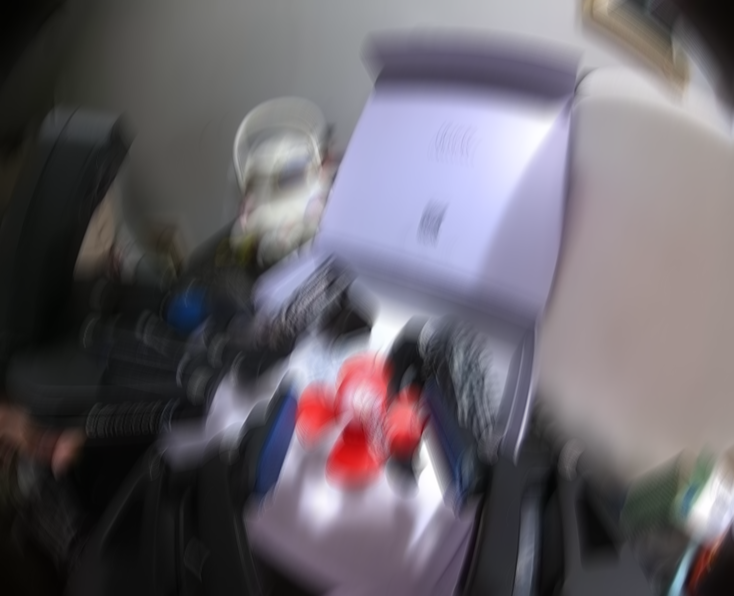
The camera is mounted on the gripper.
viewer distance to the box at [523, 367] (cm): 18.0
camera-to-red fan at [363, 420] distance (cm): 9.3
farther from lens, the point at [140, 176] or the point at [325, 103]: point at [140, 176]
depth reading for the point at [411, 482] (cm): 15.2
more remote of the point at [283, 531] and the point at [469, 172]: point at [469, 172]
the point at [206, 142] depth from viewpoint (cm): 53.2
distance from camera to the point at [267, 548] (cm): 12.5
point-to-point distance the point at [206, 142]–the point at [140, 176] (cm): 44.2
